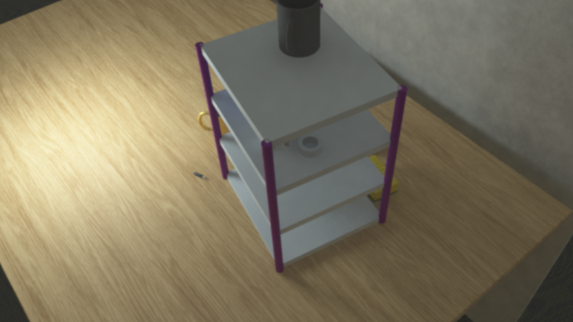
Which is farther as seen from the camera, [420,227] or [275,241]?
[420,227]

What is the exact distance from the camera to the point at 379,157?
1.435 metres

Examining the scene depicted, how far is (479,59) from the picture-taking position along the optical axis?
139.7 cm

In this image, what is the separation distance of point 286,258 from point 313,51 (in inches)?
18.43

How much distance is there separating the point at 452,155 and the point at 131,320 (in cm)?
88.3

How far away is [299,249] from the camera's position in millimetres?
1242

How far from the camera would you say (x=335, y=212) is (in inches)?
51.37

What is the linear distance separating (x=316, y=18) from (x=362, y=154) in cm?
27.6

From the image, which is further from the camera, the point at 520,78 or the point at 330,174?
the point at 520,78

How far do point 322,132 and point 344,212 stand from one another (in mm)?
274

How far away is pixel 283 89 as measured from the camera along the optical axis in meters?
0.998

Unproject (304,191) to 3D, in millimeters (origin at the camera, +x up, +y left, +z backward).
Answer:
(-66, -38, -1182)

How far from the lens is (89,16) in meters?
1.918

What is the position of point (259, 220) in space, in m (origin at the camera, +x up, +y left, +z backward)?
(-0.141, 0.065, -1.300)

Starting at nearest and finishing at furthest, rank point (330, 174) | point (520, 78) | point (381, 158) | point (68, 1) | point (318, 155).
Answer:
point (318, 155), point (330, 174), point (520, 78), point (381, 158), point (68, 1)

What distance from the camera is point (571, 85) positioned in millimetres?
1217

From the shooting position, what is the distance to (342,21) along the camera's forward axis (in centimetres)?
178.4

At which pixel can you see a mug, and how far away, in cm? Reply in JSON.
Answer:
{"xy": [298, 21], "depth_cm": 99.3}
